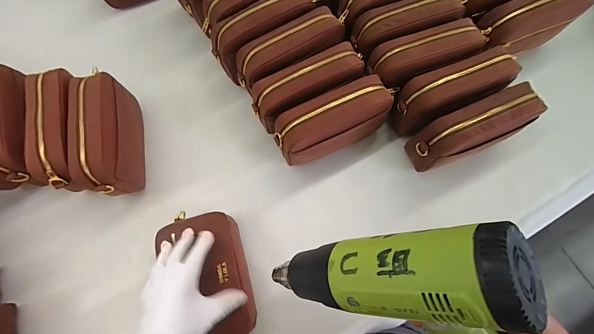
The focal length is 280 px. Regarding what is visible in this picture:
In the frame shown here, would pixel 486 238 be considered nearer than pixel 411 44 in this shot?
Yes

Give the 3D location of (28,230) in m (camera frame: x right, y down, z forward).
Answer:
(-0.474, 0.112, 0.494)

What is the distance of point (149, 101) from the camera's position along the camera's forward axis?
1.842 feet

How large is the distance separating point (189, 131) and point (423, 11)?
46.5 centimetres

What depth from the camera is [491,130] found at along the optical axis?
0.40 m

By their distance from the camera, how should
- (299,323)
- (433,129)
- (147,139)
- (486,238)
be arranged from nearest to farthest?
(486,238)
(433,129)
(299,323)
(147,139)

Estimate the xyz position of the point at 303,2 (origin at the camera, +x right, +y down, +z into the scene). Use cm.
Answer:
(1.1, -27.9, 47.5)

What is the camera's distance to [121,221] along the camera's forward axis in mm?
507

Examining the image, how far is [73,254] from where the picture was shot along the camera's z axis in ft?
1.61

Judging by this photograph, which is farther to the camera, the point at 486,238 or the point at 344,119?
the point at 344,119

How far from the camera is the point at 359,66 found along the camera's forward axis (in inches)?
17.53

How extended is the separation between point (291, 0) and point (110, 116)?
353 millimetres

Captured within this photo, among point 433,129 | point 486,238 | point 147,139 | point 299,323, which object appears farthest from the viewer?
point 147,139

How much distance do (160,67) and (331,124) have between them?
1.336ft

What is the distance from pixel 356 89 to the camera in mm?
423

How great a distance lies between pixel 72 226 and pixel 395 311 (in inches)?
21.82

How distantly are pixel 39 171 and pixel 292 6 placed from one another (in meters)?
0.47

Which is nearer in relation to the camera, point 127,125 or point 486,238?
point 486,238

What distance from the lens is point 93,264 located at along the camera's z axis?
1.595 feet

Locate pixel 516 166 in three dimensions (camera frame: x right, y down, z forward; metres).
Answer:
(0.390, -0.002, 0.497)

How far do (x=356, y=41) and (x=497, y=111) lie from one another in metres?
0.24

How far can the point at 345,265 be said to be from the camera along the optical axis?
25.8 centimetres

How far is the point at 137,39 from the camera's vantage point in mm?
621
